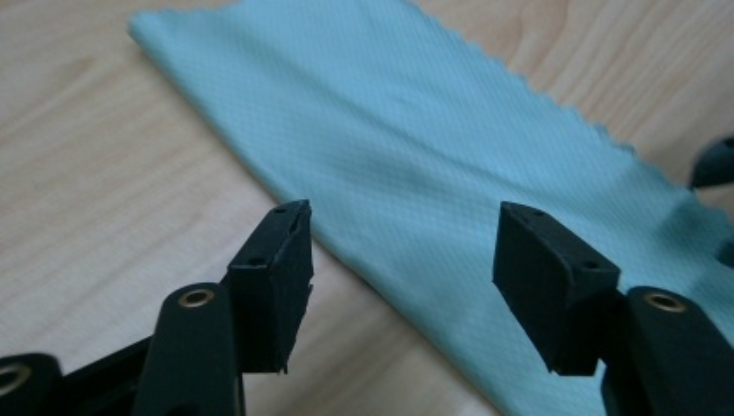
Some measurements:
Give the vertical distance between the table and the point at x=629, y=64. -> approx. 0.0 cm
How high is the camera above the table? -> approx. 12.9 cm
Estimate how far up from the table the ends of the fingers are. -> approx. 2.4 cm
